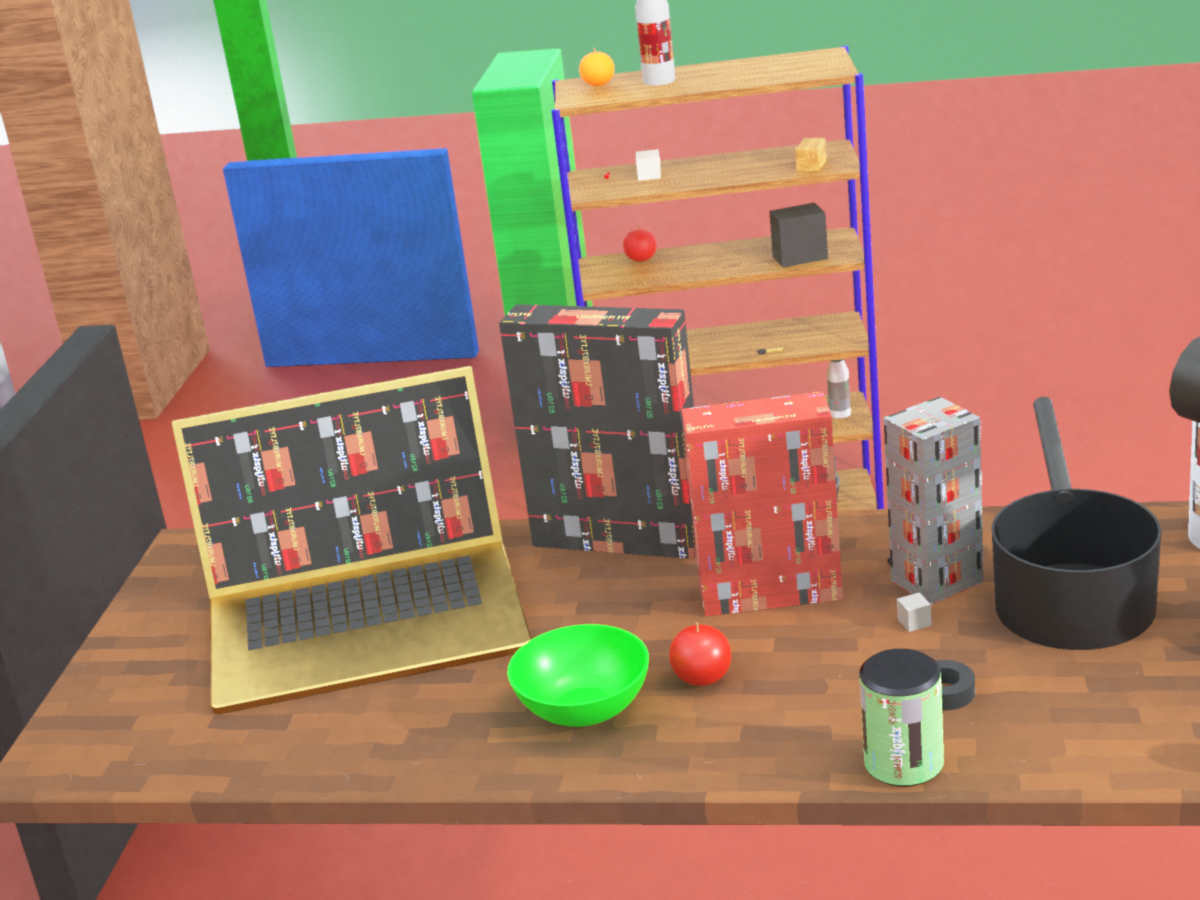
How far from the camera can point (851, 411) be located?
368.3 centimetres

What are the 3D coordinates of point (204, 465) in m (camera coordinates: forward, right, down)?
(2.099, -0.453, 0.018)

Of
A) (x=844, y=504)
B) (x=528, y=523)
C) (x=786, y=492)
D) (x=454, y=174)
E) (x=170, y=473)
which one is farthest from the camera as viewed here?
(x=454, y=174)

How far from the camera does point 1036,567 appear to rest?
6.028 ft

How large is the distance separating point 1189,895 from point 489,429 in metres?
2.064

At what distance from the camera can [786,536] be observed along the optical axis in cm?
195.7

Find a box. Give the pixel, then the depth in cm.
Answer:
(602,426), 206.3 cm

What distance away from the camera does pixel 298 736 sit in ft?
6.184

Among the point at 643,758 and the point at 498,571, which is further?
the point at 498,571

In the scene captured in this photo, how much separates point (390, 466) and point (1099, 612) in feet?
2.672

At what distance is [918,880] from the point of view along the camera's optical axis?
2.727m

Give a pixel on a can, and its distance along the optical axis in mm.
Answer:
(902,717), 1662 mm

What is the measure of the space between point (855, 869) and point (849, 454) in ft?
4.372

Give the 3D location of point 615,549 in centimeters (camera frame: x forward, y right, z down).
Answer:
(213.8, 1.8, 11.6)

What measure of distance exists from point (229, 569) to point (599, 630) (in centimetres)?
48.6

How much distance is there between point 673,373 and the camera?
6.562ft

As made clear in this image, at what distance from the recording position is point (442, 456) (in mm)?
2141

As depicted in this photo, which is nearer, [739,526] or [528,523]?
[739,526]

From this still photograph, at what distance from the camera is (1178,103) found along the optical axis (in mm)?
5733
